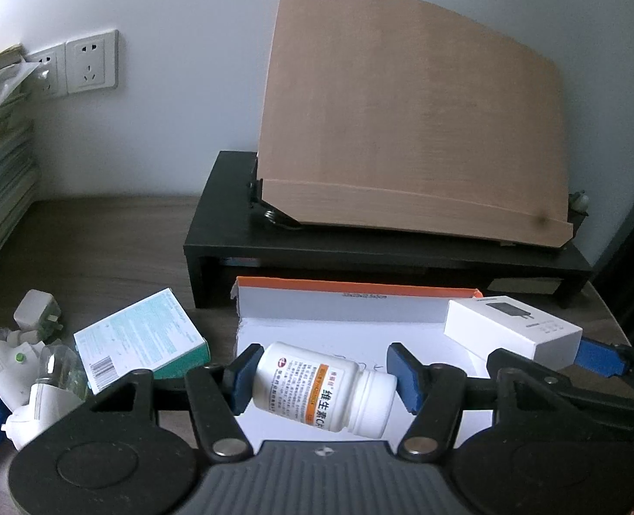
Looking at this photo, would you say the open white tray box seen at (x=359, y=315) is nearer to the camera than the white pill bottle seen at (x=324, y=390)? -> no
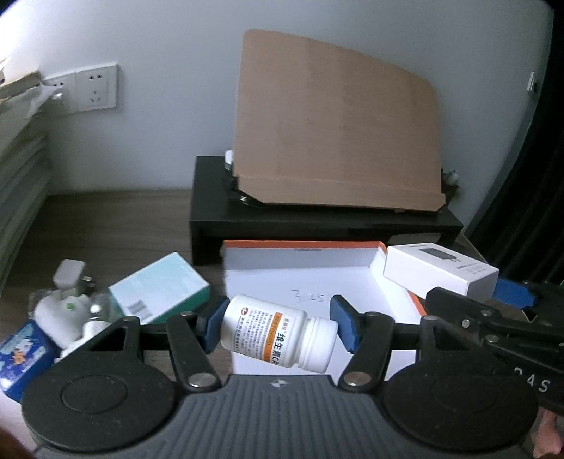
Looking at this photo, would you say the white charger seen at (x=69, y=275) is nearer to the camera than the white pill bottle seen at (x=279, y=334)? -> no
